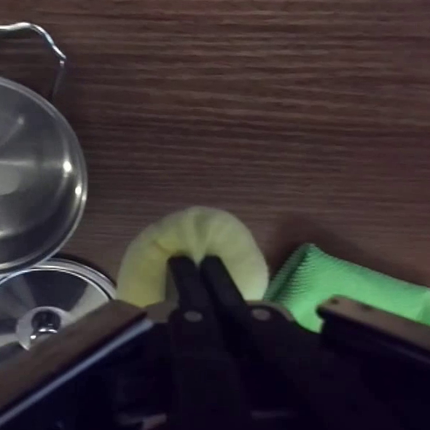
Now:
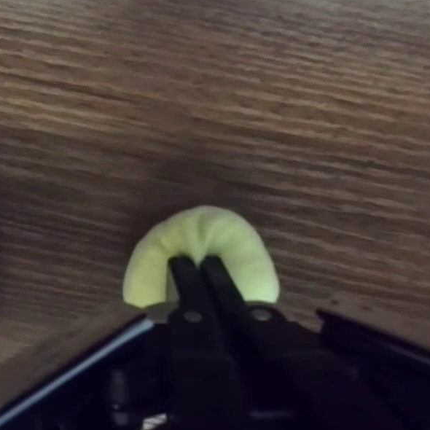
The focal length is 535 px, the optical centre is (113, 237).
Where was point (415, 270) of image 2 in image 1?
[398, 112]
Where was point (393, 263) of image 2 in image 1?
[381, 110]
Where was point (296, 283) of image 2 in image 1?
[311, 137]
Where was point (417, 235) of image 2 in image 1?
[397, 85]
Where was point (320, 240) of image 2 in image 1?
[326, 101]
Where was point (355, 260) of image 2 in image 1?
[353, 112]
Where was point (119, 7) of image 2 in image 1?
out of view
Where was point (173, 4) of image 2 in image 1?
out of view
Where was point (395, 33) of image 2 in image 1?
out of view
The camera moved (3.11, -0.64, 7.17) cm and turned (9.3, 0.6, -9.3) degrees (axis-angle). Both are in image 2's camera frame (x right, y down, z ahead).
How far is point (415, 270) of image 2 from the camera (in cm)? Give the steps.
Match in image 1: (398, 112)
Lens distortion: small
With the camera's turn undone = (398, 112) rotated by (-9.3, -0.6, 9.3) degrees = (395, 247)
Shift in y = 247 - 270 = -23 px
Pixels from centre = 247 - 237 = 10 px
Depth = (focal length × move down - pixels from centre × move ahead) / shift = (535 × (-0.64) - 10 × 7.17) / (-23) = (-342.4 - 71.7) / (-23) = -414.1 / (-23) = 18.0 cm
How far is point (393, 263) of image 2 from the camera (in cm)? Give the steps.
Match in image 1: (381, 110)
Lens distortion: small
With the camera's turn undone = (381, 110) rotated by (-9.3, -0.6, 9.3) degrees = (379, 242)
Shift in y = 242 - 263 = -21 px
Pixels from centre = 242 - 237 = 5 px
Depth = (focal length × move down - pixels from centre × move ahead) / shift = (535 × (-0.64) - 5 × 7.17) / (-21) = (-342.4 - 35.85) / (-21) = -378.25 / (-21) = 18.0 cm
